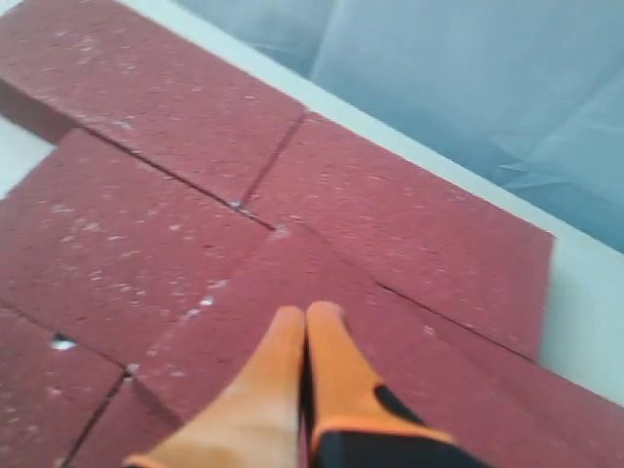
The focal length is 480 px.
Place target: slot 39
- In terms of distance from the camera, does pixel (x=593, y=371) exceed pixel (x=414, y=292)?
- Yes.
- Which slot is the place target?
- The place target is slot 39.
- Estimate depth: the slanted brick @ (x=243, y=292).
- 252 millimeters.
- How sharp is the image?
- Somewhat blurry and soft
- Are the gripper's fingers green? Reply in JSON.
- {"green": false, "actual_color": "orange"}
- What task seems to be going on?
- Laying or arranging bricks
- Tell me which of pixel (x=198, y=309) and pixel (x=48, y=201) is more distant from the lens.
- Pixel (x=48, y=201).
